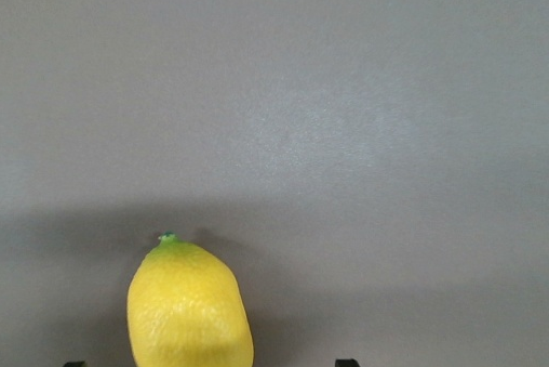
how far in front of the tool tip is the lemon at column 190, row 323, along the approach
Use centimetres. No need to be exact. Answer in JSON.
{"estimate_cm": 3}

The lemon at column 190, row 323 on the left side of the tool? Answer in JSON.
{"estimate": true}

